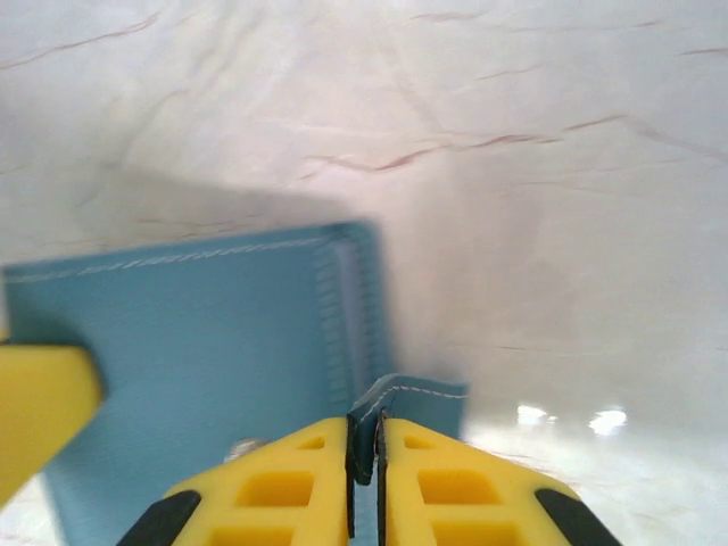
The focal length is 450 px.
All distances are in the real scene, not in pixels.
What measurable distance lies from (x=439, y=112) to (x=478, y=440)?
81 millimetres

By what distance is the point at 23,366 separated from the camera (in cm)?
8.7

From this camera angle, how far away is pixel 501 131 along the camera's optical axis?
3.84 inches

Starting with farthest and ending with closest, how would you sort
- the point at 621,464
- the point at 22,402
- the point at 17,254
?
the point at 17,254 → the point at 621,464 → the point at 22,402

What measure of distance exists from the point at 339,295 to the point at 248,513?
5.4cm

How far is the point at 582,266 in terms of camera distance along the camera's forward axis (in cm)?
9.9

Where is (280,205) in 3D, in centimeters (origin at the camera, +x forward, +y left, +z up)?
(11.3, 2.0, 1.8)

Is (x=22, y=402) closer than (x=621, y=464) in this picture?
Yes

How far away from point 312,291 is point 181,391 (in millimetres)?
44

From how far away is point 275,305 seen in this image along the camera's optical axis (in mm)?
107

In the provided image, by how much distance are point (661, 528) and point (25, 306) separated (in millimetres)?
172

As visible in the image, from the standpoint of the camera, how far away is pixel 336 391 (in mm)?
110

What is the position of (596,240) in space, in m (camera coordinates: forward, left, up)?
(0.097, -0.052, 0.007)

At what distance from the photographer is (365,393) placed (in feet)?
0.354

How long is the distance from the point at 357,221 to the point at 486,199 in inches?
1.20

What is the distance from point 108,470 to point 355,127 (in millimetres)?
111

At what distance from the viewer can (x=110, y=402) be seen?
116 millimetres

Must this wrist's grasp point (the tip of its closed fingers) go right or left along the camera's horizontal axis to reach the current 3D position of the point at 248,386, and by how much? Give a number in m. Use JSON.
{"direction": "left", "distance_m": 0.029}

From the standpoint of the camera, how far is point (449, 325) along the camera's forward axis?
0.109 metres

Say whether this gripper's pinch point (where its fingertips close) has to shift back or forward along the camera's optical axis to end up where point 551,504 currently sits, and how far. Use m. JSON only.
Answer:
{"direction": "back", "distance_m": 0.034}

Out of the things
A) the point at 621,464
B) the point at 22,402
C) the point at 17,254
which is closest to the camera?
the point at 22,402

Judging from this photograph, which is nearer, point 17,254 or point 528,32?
point 528,32

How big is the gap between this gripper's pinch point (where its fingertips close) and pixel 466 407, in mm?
32

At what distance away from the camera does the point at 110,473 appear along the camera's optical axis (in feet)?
0.394

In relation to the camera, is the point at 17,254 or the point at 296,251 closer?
the point at 296,251

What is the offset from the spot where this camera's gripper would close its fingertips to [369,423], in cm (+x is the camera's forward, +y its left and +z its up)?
(0.2, -0.1, 0.3)

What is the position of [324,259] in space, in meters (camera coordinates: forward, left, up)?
(0.104, 0.008, 0.003)
